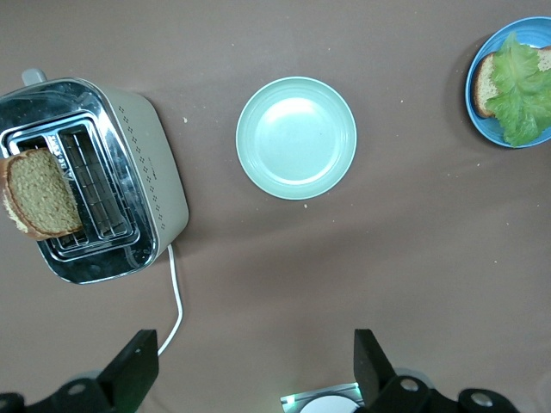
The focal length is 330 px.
**Give me the depth of the spot at pixel (x=535, y=121).**
539 mm

**At what distance from the camera does the spot at pixel (x=50, y=352) appear?**
665 mm

**Between the spot at pixel (x=275, y=316) and the spot at pixel (x=254, y=119), which is further from where the shot was taken?**
The spot at pixel (x=275, y=316)

**At what distance from the camera does the spot at pixel (x=215, y=224) appear?**
606 mm

